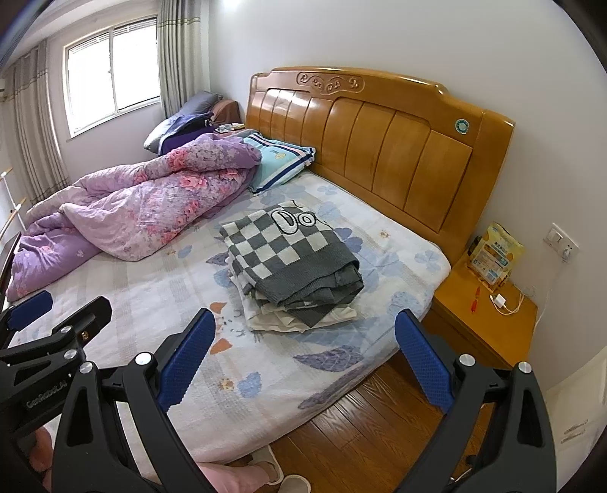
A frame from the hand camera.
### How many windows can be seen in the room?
There is one window.

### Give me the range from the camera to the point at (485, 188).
Roughly 0.571 m.

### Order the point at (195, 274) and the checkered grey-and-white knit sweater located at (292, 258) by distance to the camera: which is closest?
The checkered grey-and-white knit sweater located at (292, 258).

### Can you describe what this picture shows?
A bedroom seen past black gripper arms with blue pads, with a folded checkered garment on a bed, a bunched-up floral quilt, and a wooden nightstand beside the bed.

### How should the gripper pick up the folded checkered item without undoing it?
Grip all the layers together and lift slowly.

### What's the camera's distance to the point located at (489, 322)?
Roughly 0.575 m.

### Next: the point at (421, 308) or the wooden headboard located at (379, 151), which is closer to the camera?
The point at (421, 308).

